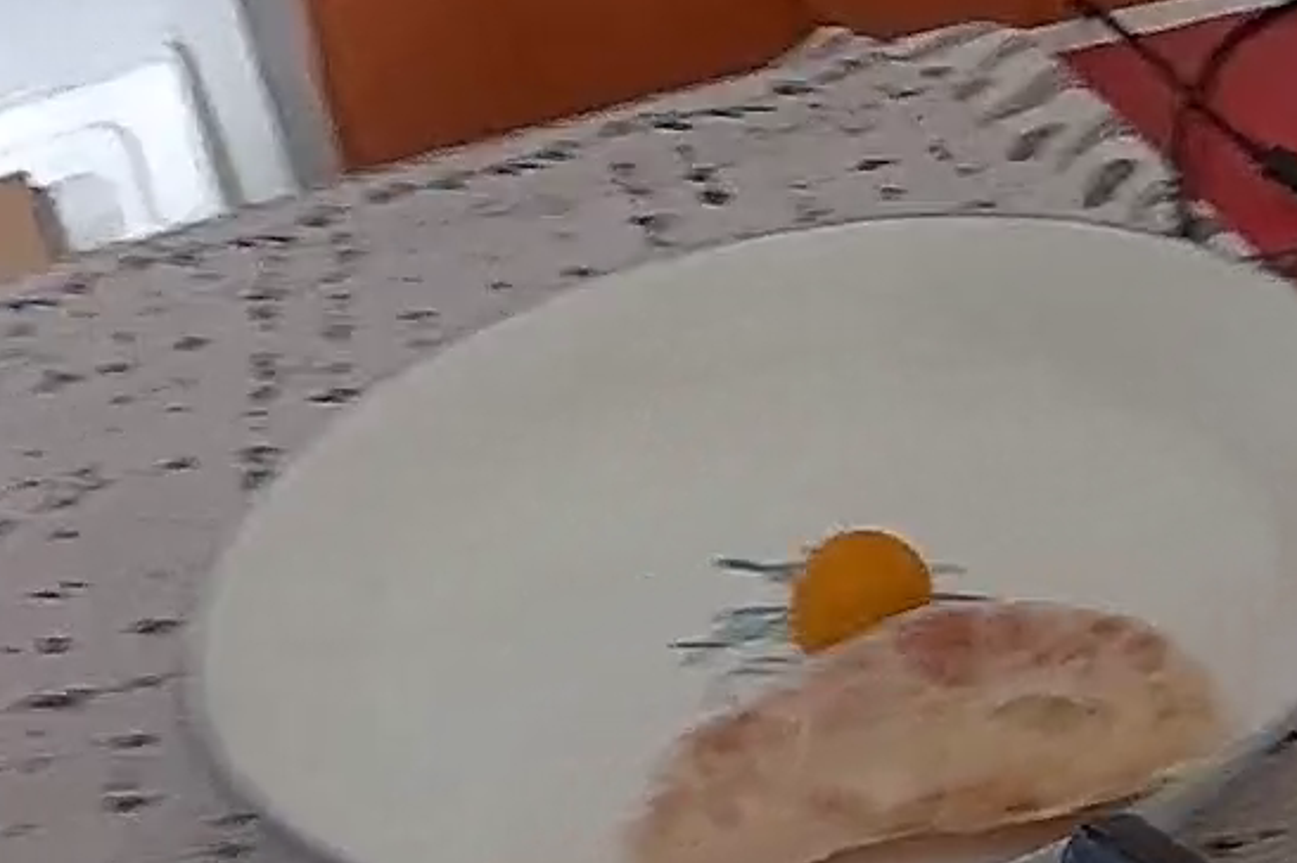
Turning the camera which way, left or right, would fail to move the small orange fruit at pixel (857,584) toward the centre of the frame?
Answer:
left
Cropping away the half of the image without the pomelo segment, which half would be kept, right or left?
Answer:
right
